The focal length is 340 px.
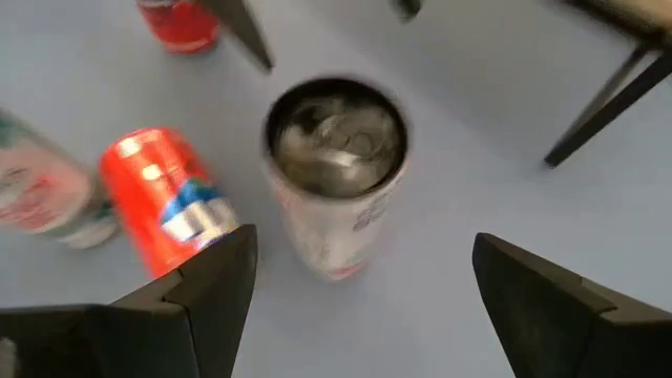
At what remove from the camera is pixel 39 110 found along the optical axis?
0.313 meters

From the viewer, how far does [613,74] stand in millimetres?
323

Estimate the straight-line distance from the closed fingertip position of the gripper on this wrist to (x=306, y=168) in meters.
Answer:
0.038

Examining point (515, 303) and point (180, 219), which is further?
point (180, 219)

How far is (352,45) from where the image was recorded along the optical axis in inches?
13.50

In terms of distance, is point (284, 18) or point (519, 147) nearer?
point (519, 147)

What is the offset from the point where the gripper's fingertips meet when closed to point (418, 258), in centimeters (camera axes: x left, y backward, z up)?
(-4.8, -14.3, -3.1)

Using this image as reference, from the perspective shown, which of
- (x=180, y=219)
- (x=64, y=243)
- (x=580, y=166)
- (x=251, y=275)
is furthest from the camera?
(x=580, y=166)

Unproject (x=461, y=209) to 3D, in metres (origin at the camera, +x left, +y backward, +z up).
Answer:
(-0.096, -0.268, -0.014)

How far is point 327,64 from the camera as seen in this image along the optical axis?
33.3cm

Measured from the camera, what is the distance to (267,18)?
0.359 metres

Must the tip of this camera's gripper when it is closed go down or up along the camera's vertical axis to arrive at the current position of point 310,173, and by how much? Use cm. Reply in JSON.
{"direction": "up", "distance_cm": 2.5}

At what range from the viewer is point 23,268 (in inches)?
10.02

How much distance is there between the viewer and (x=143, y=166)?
214 mm

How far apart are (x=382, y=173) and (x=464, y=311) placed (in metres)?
0.161

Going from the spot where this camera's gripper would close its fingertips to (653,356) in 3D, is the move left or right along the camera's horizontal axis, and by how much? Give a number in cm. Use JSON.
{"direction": "right", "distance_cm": 4.0}

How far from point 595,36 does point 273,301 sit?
1.317 ft

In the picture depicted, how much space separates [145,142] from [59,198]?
0.060 metres

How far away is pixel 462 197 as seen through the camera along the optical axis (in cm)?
27.2

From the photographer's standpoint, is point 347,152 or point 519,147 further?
point 519,147

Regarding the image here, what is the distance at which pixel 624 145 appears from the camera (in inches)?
11.41

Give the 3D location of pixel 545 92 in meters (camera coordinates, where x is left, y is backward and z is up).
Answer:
(-0.191, -0.314, 0.091)

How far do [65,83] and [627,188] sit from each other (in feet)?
1.670

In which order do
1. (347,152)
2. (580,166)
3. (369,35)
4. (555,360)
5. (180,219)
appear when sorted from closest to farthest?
(555,360)
(347,152)
(180,219)
(580,166)
(369,35)

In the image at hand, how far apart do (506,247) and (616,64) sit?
35.2 centimetres

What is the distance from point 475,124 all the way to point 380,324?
0.189 metres

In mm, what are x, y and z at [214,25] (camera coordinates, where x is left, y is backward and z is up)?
(119, -323, 158)
